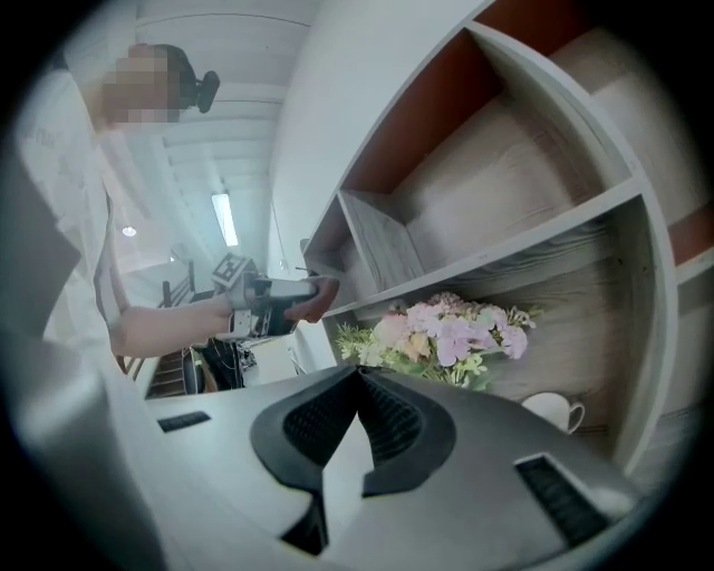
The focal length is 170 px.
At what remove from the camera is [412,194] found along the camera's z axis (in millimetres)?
309

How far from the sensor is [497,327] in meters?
0.182

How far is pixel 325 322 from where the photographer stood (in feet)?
1.698

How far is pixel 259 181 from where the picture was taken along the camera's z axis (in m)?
1.776

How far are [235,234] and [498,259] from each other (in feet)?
9.193

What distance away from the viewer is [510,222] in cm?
18.2

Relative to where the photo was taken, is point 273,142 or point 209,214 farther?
point 209,214

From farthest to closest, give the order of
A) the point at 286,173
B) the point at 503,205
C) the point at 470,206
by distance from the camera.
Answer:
the point at 286,173 → the point at 470,206 → the point at 503,205

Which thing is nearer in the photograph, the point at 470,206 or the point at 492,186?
the point at 492,186

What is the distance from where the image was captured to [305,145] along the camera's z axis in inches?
28.16

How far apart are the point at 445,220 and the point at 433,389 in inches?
11.02

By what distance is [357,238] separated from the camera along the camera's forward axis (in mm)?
273

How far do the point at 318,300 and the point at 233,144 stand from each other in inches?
82.19

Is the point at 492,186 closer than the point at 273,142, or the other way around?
the point at 492,186

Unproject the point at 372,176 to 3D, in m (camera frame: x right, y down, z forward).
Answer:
(0.027, -0.195, 0.281)

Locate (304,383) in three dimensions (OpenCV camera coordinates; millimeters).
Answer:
(-30, 56, 83)

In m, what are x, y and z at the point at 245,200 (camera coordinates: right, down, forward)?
(-1.556, -1.139, 1.957)

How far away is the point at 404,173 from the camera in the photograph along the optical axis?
0.960ft

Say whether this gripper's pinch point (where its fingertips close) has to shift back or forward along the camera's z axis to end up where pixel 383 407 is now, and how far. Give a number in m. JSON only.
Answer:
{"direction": "back", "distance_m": 0.028}

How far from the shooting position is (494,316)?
0.613 feet

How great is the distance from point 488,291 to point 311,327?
1.175 metres

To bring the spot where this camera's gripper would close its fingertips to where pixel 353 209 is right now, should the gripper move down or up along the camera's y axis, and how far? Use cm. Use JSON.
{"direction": "up", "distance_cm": 18.4}

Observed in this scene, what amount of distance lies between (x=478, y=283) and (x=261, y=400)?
293 mm

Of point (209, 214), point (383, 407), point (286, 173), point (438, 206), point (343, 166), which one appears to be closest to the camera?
point (383, 407)

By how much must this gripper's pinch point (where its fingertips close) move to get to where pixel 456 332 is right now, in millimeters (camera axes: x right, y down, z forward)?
(126, 8, 73)

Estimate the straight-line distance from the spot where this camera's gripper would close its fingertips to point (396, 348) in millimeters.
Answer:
170

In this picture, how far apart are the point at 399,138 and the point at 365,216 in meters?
0.143
